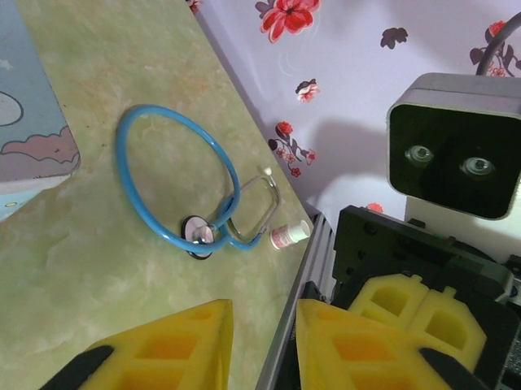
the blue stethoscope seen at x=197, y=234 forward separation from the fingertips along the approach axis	18.7 cm
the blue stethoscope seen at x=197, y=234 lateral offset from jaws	left by 6.6 cm
